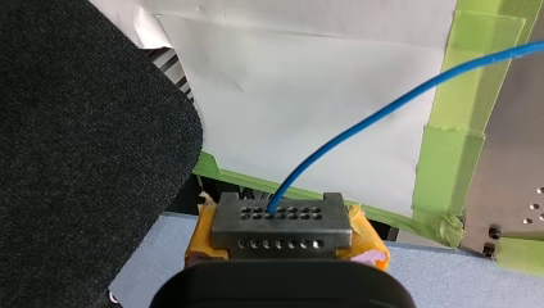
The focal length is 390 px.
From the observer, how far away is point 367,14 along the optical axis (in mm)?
264

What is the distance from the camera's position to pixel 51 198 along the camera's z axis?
33.7 cm

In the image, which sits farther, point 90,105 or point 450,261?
point 450,261

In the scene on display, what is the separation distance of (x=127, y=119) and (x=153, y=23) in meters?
0.100

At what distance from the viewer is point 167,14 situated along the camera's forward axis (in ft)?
1.231

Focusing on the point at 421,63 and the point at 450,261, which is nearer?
the point at 421,63

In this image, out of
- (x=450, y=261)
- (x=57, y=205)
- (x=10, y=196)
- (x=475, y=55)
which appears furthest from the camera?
(x=450, y=261)

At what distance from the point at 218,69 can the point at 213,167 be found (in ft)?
0.490

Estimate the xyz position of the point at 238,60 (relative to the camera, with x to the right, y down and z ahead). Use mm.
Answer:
(-34, -98, 366)

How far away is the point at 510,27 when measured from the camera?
22.9 cm

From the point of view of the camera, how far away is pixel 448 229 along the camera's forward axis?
0.372 metres

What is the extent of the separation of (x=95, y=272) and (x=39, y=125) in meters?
0.141

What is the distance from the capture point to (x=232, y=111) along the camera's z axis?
1.363 feet

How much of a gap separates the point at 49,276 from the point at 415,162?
330 millimetres

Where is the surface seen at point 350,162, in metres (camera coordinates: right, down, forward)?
(0.075, -0.002, 0.374)

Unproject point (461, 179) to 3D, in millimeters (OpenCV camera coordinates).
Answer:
(158, 12, 327)

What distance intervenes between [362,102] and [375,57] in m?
0.043

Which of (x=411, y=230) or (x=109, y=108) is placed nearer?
(x=109, y=108)

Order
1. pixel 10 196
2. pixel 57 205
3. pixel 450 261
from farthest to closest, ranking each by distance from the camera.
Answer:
pixel 450 261 > pixel 57 205 > pixel 10 196

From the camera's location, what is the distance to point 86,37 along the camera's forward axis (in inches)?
14.86

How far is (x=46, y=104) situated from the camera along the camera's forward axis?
0.343 meters

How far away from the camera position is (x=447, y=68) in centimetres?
26.4

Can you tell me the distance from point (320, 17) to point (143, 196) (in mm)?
243
